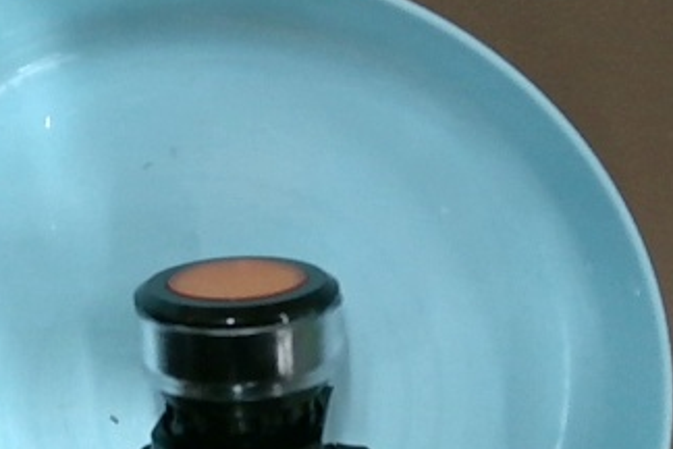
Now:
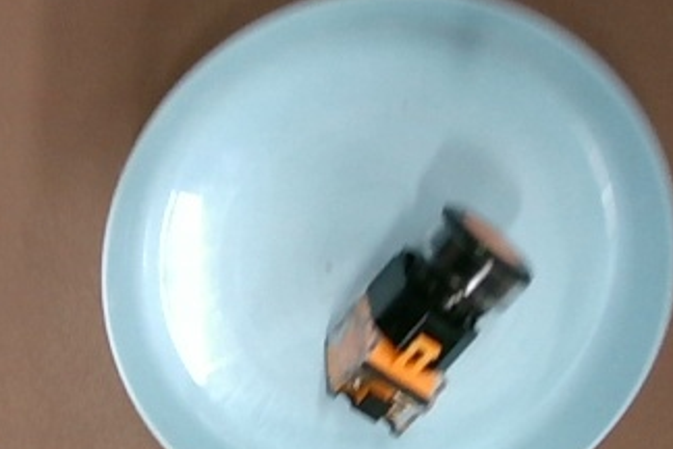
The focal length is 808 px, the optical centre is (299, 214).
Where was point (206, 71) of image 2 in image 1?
out of view
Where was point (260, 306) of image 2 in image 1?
out of view
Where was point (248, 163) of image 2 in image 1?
out of view
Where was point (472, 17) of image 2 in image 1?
out of view
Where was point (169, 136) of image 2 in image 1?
out of view
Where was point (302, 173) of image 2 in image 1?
[30, 287]
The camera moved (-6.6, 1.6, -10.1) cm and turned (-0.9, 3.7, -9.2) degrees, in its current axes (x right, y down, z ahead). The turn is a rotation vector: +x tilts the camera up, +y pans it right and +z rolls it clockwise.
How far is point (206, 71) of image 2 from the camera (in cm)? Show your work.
Match in image 1: out of view, so can't triangulate
Depth by eye ≈ 23.7 cm
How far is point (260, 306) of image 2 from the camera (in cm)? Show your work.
Match in image 1: out of view, so can't triangulate
Depth by eye ≈ 26.9 cm
